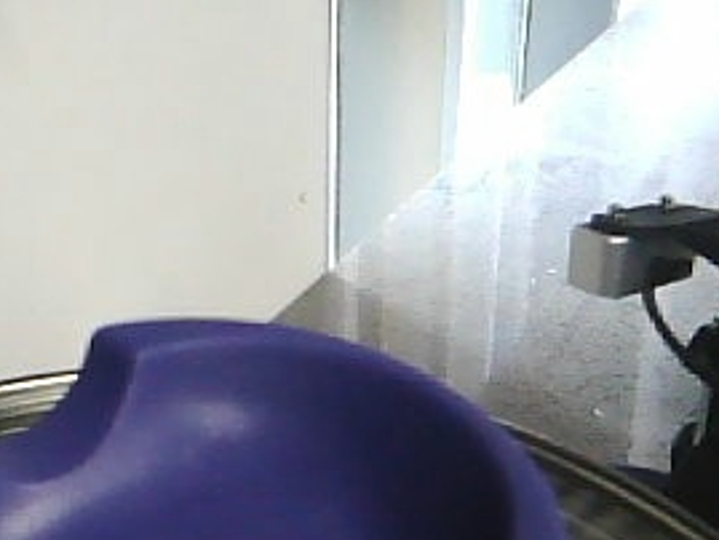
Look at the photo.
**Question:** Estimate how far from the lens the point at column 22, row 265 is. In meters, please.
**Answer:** 0.578 m

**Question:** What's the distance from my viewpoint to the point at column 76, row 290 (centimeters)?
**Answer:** 62.3 cm

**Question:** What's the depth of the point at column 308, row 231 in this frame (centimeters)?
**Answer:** 86.3 cm

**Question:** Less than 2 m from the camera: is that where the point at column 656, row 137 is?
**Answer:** yes

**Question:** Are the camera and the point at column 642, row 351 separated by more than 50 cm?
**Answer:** yes

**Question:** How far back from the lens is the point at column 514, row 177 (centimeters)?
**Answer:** 106.5 cm

